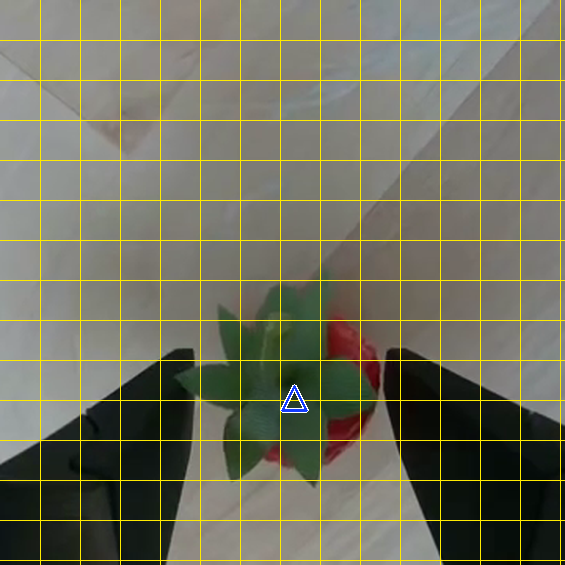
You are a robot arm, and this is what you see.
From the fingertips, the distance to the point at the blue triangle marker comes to 1.9 centimetres.
